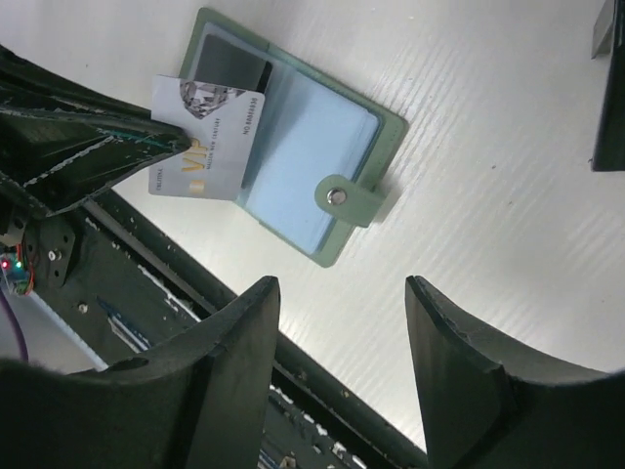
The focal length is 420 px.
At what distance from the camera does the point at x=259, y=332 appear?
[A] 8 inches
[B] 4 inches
[B]
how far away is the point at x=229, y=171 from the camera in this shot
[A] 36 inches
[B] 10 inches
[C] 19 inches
[B]
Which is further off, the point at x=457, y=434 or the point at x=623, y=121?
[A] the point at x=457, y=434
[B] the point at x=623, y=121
[B]
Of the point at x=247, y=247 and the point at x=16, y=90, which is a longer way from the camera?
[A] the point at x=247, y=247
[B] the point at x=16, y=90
[A]
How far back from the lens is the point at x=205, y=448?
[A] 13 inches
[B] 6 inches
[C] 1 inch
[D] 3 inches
[D]
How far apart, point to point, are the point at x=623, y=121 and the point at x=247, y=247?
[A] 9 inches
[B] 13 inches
[A]
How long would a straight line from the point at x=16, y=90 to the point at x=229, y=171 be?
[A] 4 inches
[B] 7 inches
[A]
